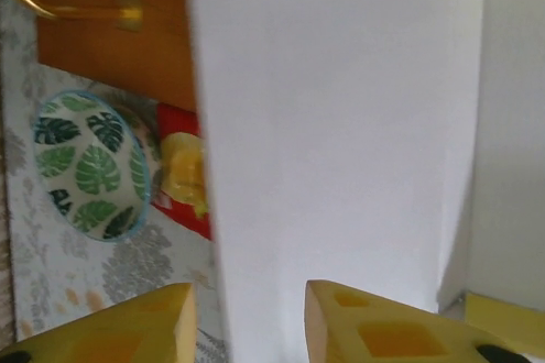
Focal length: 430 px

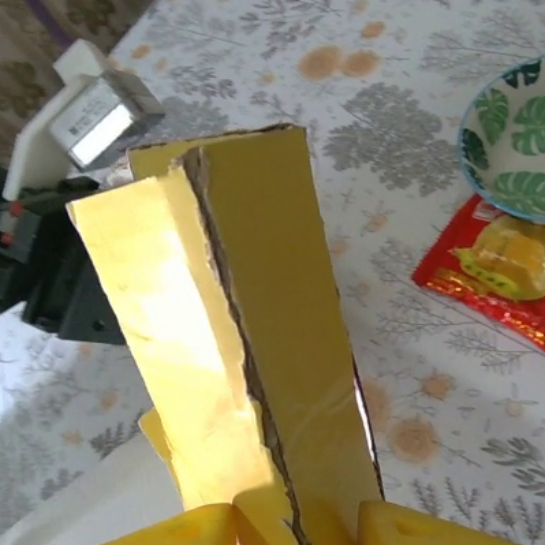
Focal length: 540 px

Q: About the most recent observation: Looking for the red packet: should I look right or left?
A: right
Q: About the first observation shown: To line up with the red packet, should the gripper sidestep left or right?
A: left
